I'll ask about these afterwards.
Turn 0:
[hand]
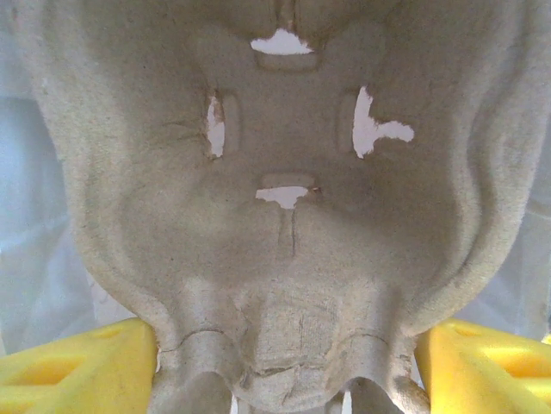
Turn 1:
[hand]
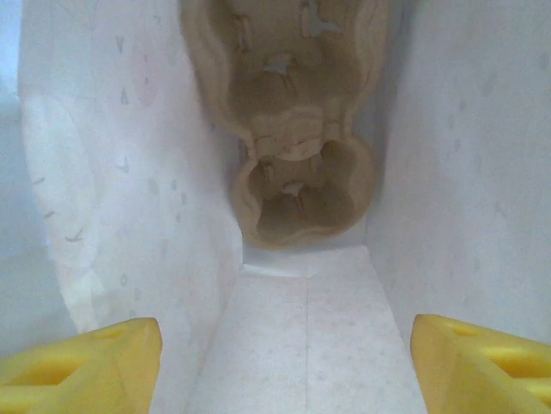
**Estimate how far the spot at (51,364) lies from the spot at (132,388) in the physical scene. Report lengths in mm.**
18 mm

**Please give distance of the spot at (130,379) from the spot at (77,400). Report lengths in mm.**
19 mm

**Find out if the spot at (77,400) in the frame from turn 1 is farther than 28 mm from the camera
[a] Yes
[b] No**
[a]

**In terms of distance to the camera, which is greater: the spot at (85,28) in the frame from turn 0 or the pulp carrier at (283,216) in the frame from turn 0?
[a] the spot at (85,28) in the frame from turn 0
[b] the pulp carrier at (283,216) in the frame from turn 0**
[b]

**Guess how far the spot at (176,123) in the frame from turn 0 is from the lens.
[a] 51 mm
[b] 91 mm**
[b]

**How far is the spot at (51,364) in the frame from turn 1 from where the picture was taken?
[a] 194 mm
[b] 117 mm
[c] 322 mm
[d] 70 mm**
[d]

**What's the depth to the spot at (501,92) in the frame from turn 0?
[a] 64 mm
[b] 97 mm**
[a]

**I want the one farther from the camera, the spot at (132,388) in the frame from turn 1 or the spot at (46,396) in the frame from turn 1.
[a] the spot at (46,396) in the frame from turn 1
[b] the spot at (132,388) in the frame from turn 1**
[b]

